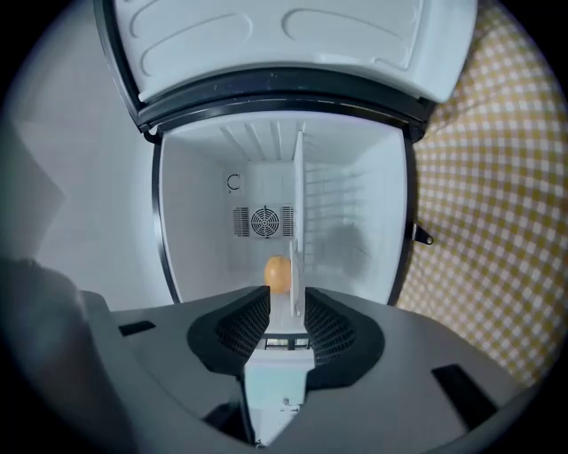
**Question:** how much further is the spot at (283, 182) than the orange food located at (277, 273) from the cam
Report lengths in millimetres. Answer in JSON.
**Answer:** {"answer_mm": 130}

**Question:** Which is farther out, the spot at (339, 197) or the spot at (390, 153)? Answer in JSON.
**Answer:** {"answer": "spot at (339, 197)"}

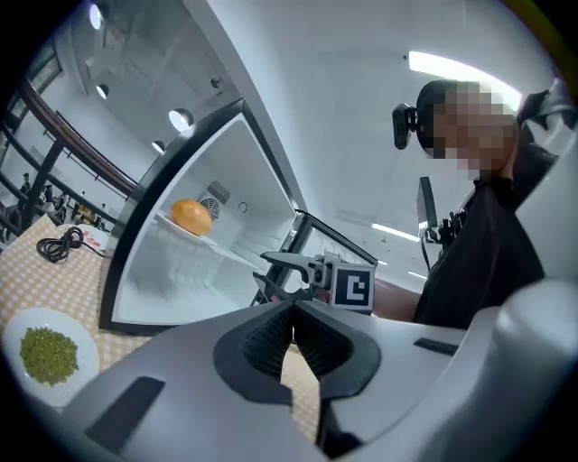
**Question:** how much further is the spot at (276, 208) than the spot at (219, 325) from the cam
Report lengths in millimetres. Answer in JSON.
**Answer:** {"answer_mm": 426}

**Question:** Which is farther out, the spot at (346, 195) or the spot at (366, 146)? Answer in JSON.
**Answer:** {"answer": "spot at (346, 195)"}

